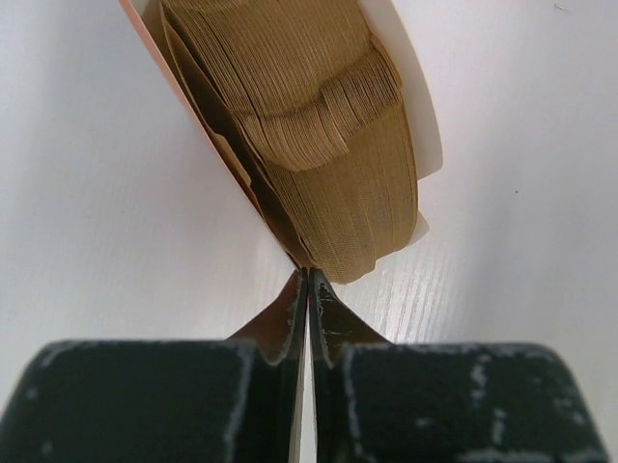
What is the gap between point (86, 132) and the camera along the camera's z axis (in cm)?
21.0

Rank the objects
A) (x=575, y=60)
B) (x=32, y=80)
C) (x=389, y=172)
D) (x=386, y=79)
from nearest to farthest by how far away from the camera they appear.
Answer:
(x=386, y=79) → (x=389, y=172) → (x=32, y=80) → (x=575, y=60)

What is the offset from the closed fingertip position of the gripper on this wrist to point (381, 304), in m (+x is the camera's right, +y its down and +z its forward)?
(0.044, 0.024, 0.077)

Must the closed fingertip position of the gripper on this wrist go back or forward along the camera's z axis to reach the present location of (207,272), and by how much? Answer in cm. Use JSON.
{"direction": "forward", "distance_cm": 6.8}

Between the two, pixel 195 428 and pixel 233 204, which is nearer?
pixel 195 428

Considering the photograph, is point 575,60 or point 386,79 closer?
point 386,79

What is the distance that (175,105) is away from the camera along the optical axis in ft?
0.699

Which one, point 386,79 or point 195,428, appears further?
point 386,79

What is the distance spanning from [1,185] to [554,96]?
328mm

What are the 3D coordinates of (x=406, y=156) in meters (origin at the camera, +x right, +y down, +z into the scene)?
(0.033, -0.028, 0.134)

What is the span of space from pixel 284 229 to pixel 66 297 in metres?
0.155

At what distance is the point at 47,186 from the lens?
0.687 ft

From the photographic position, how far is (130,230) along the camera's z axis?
8.41 inches

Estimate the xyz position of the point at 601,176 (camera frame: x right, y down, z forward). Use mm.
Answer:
(181, -37, 234)

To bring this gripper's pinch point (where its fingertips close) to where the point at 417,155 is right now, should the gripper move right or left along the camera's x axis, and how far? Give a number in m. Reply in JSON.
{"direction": "right", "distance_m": 0.041}

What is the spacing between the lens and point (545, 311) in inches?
9.22

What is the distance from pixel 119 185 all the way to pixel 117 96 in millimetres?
50

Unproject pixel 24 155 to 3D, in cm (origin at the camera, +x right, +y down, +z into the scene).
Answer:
(-16.0, -4.4, 20.8)

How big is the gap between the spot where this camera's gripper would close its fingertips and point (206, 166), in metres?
0.105

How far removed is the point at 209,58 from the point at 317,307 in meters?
0.075

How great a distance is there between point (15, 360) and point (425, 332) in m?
0.237

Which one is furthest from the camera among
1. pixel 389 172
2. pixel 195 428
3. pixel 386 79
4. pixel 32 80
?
pixel 32 80

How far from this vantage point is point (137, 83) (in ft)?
0.692

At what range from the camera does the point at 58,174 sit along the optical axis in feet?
0.688

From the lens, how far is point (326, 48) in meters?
0.108

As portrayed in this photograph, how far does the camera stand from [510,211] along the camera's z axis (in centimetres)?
23.0

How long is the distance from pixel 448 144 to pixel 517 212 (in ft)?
0.198
